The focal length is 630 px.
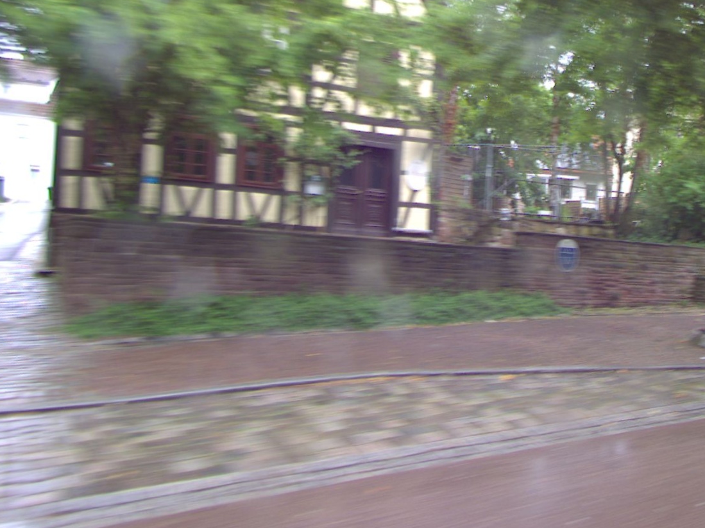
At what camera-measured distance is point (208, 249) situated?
32.7ft

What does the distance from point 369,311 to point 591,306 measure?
15.9 feet

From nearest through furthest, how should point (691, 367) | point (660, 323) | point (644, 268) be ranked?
point (691, 367) < point (660, 323) < point (644, 268)

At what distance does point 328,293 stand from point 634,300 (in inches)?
279

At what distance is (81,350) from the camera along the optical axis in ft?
25.3

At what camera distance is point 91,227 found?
9.34 meters

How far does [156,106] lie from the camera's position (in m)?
12.1

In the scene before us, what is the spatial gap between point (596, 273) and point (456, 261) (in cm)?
345

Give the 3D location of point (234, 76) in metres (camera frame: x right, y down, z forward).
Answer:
(-1.36, -2.11, 7.59)

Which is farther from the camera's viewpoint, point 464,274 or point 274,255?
point 464,274

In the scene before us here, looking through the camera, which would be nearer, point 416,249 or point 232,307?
point 232,307

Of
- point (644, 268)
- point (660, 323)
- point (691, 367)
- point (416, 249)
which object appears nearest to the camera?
point (691, 367)

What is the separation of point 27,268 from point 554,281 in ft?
32.0

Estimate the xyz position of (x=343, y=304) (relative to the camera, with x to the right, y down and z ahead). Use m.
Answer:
(-0.12, 0.61, 10.02)

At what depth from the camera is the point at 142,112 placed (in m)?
9.95

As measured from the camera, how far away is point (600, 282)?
1287 cm

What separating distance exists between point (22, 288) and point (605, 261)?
10.7 m

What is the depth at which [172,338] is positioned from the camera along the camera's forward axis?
8340 mm

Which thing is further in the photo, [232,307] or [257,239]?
[257,239]

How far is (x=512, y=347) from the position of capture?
817 cm

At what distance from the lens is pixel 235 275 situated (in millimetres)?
10105

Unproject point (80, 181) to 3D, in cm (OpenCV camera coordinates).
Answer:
(-527, -157, 1319)

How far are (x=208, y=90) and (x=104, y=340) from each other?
3.33 m
